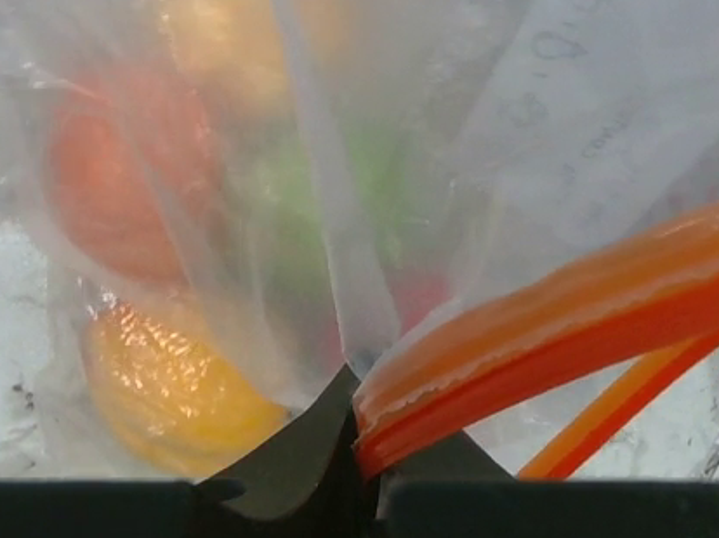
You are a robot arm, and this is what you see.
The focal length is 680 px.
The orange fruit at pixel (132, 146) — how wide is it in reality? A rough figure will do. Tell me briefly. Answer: 7 cm or so.
